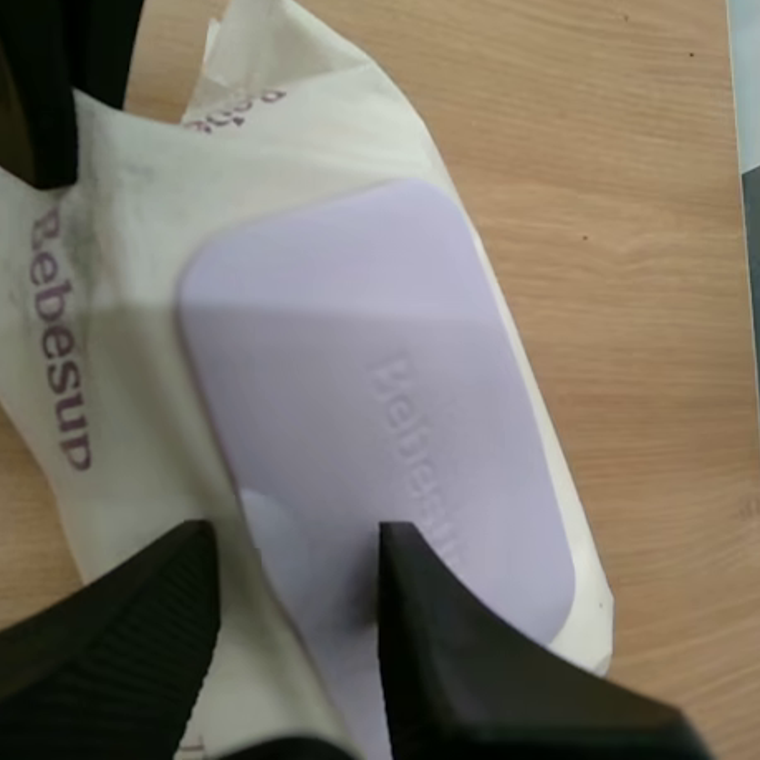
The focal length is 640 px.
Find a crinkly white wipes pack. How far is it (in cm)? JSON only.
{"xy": [247, 330], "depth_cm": 10.7}
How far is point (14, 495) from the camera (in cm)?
17.0
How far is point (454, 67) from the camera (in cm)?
24.5
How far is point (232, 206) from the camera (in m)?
0.114
